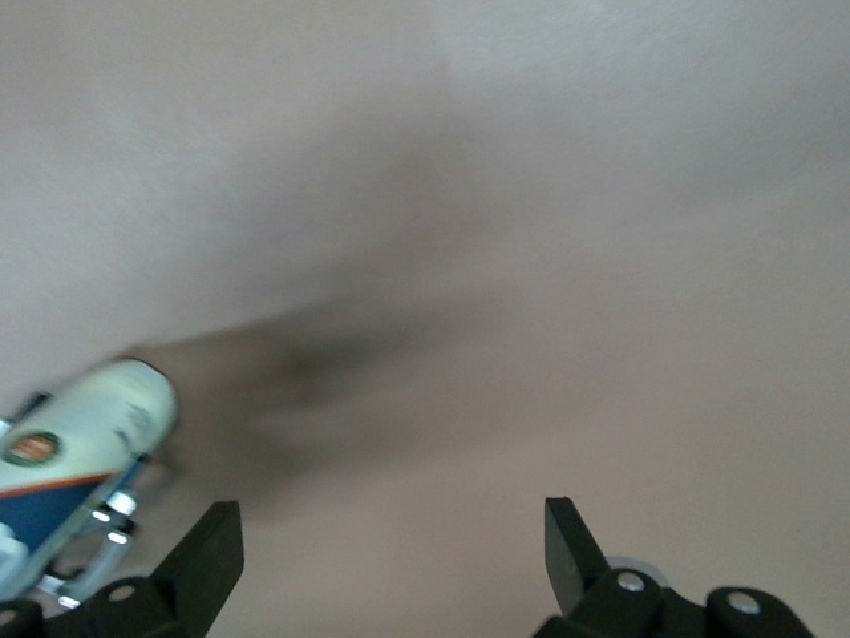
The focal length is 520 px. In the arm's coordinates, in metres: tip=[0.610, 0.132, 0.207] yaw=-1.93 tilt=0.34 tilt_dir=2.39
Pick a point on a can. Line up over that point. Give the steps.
Can: at (86, 431)
Spot straight below the gripper: (450, 280)
Error right in the image ≈ -0.226 m
Error up in the image ≈ -0.076 m
Image right, in the arm's axes = (cos(yaw), sin(yaw)) = (cos(-1.93), sin(-1.93)) = (-0.352, -0.936)
Image up, in the arm's axes = (-sin(yaw), cos(yaw)) = (0.936, -0.352)
Move = error right × image right + error up × image up = -0.226 × (-0.352, -0.936) + (-0.076) × (0.936, -0.352) = (0.008, 0.238) m
New position = tip + move = (0.610, 0.132) + (0.008, 0.238) = (0.618, 0.370) m
Distance to move = √(0.008² + 0.238²) = 0.238 m
Lined up to begin with (within 0.02 m)? 0.238 ≥ 0.02, so no
